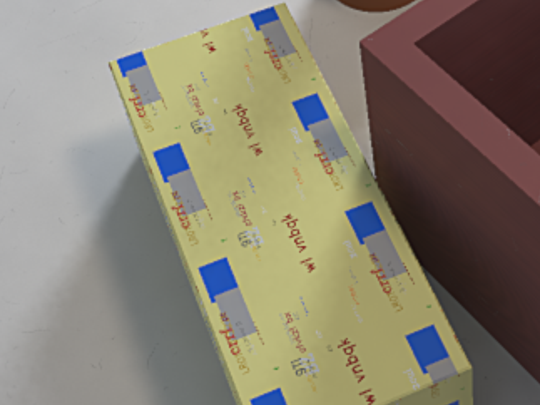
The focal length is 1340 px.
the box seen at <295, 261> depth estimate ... 49.1 cm
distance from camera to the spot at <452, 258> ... 51.9 cm
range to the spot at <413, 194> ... 51.4 cm
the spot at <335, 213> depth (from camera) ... 50.1 cm
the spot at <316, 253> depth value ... 49.2 cm
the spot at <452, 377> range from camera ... 45.9 cm
